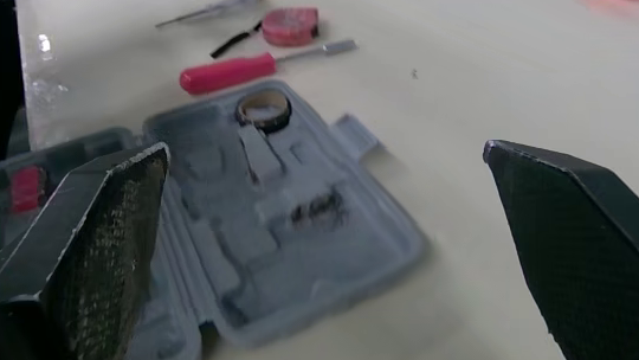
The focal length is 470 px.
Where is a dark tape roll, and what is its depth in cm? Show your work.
Pixel: (268, 100)
Edge pixels: (236, 111), (291, 111)
Apparent size = 291 - 236 = 55 px
Actual size ~ 4.3 cm
Distance from the camera = focal length * actual size / apparent size = 470 * 4.3 / 55 = 36.7 cm
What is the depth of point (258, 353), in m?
0.221
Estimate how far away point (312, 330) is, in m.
0.228
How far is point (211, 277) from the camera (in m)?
0.244
